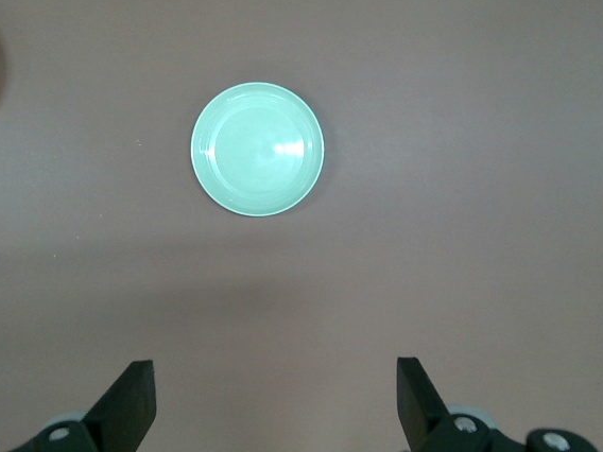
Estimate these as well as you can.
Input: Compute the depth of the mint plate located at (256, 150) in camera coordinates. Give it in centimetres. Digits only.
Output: 63
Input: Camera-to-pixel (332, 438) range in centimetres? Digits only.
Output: 68
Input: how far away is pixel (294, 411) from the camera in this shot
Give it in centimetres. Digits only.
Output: 68
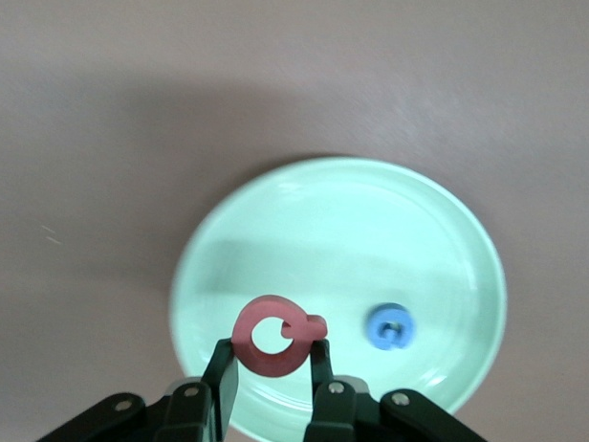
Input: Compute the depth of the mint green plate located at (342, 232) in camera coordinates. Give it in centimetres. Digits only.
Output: 23
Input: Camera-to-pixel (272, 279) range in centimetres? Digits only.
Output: 23
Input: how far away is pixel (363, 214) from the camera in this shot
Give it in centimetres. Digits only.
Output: 22
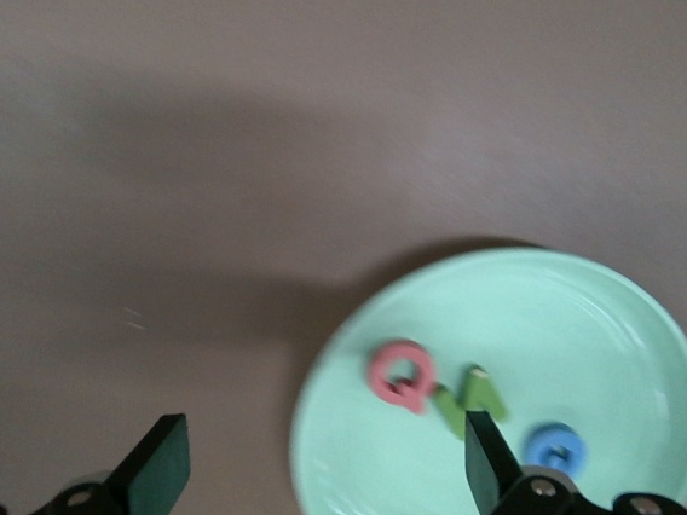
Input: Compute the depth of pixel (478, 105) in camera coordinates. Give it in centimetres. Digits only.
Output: 21
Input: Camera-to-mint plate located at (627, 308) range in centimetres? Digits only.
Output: 22
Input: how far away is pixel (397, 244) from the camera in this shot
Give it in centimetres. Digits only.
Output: 22
